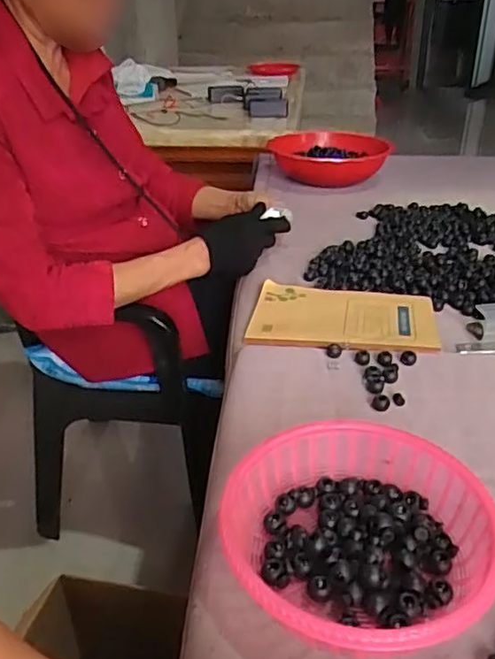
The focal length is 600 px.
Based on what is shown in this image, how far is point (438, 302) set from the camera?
760 mm

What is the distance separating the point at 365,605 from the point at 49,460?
0.816 m

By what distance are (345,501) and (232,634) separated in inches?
4.77

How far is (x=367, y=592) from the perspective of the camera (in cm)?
36.1

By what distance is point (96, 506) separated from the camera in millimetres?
1470

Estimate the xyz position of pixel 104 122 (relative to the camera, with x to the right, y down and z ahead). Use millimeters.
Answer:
(-223, -324, 950)

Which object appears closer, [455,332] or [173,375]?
[455,332]

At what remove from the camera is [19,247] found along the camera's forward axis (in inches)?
27.98

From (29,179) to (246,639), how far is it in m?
0.644

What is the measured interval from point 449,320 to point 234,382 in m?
0.295

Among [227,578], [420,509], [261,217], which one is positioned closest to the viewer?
[227,578]

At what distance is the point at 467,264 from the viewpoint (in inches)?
33.20

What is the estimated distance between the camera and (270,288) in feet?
2.537

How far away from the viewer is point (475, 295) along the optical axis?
0.758m

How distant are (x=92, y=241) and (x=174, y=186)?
245 millimetres

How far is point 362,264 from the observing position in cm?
83.8

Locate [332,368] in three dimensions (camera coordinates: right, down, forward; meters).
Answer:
(0.086, 0.039, 0.606)

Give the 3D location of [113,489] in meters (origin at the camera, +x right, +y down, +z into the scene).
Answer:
(-0.327, 0.392, 1.481)

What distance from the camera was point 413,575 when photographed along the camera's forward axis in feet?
1.229

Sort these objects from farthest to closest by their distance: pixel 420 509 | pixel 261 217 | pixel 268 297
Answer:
pixel 261 217 > pixel 268 297 > pixel 420 509

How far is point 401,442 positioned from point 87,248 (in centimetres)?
58.0

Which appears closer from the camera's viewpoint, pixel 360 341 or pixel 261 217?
pixel 360 341
